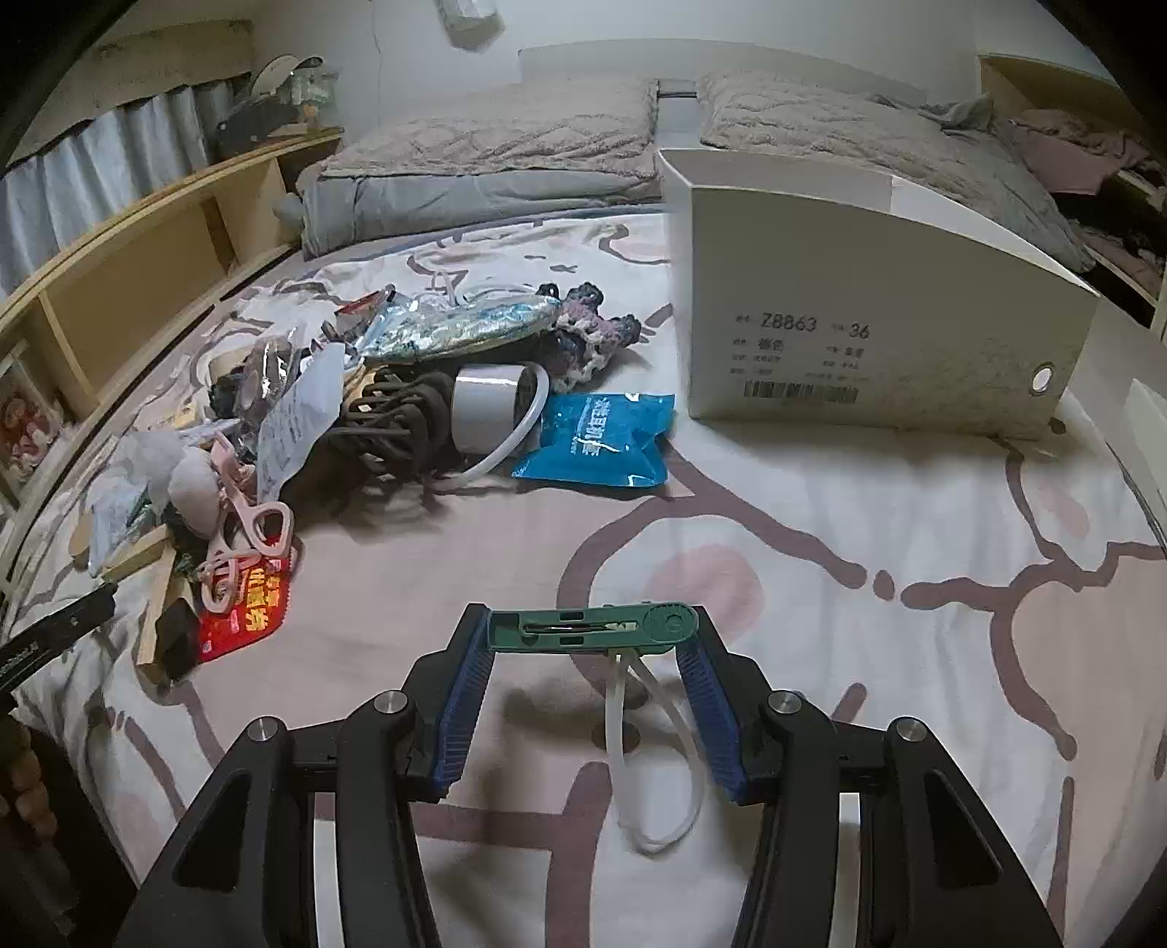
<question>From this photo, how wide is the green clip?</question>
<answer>0.4 inches.</answer>
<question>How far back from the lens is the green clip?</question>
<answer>4.0 inches.</answer>
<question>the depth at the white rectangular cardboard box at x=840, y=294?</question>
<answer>6.2 inches.</answer>
